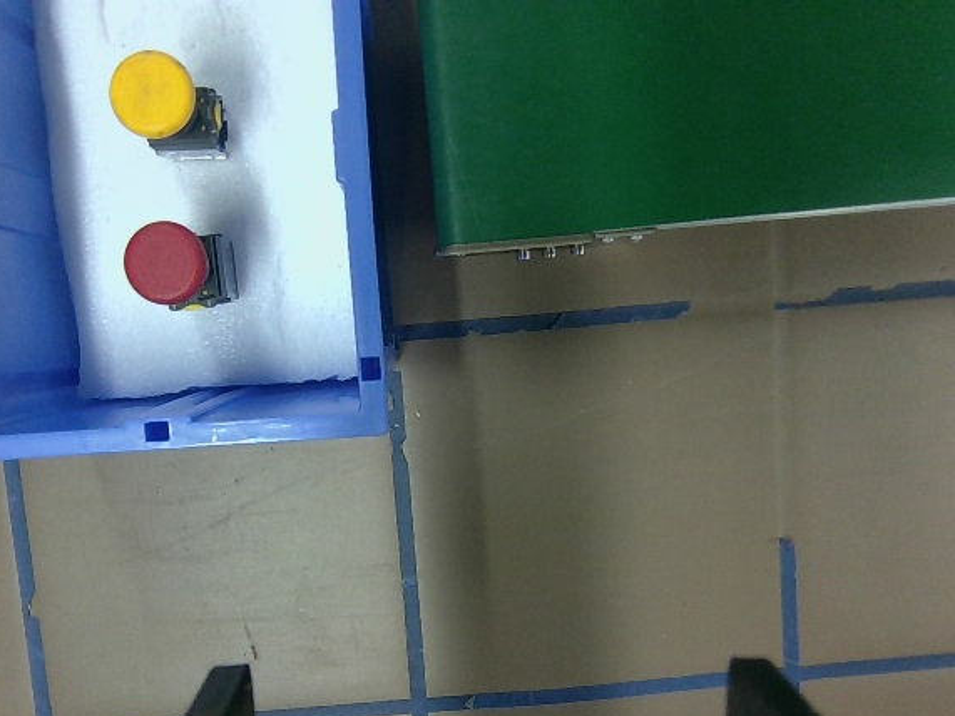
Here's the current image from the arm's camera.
What distance separates the red button from the camera?
approx. 36.0cm
Hey, how wide's the red button?
approx. 3.9cm
Depth to the foam, please.
approx. 42.6cm
